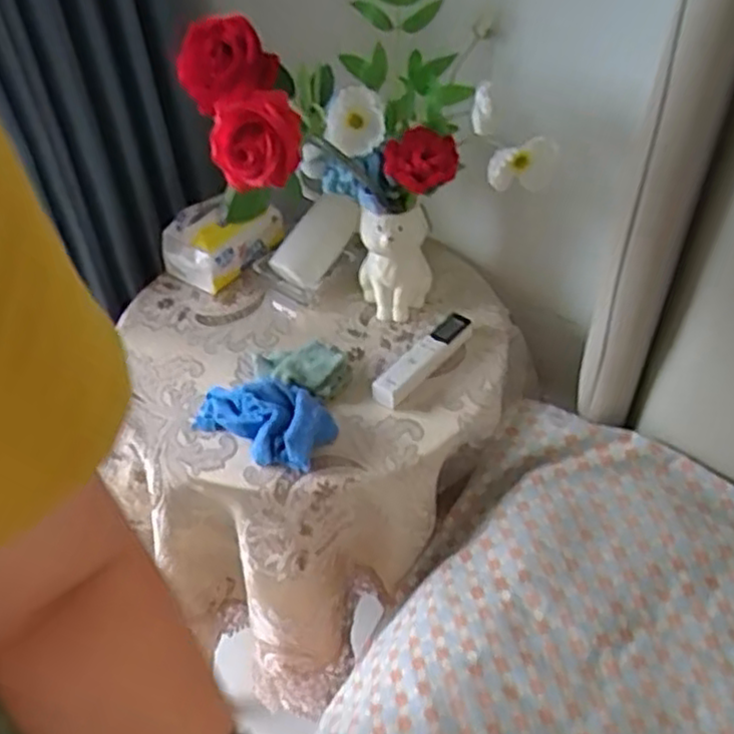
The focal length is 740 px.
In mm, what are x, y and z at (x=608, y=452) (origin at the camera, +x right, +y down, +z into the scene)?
(252, 90, 771)

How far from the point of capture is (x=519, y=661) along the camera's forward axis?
25.62 inches

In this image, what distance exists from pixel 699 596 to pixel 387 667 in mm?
297

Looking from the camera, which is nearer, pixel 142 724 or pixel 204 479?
pixel 142 724

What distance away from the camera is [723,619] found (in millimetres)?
676

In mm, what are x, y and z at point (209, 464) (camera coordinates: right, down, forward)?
(-161, 100, 751)

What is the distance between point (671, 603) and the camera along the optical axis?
0.685 m

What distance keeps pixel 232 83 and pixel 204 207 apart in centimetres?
46.4

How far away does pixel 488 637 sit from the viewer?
2.186ft

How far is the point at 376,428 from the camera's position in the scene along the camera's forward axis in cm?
79.9

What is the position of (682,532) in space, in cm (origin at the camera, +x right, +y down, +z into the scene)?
(30.9, 16.3, 72.4)

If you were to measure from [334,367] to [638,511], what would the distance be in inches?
13.66

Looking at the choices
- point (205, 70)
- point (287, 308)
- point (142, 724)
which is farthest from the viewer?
point (287, 308)

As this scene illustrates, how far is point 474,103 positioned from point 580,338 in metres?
0.401

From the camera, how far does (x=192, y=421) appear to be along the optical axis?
795mm

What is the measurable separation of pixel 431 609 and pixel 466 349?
1.007 feet

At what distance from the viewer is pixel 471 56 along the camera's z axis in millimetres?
830

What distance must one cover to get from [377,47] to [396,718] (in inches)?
24.69

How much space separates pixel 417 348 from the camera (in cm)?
82.6

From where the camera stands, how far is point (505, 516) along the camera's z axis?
749 millimetres

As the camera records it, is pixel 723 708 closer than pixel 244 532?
Yes

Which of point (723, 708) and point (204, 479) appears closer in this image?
point (723, 708)

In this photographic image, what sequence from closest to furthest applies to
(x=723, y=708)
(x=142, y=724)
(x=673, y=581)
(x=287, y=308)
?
(x=142, y=724) → (x=723, y=708) → (x=673, y=581) → (x=287, y=308)
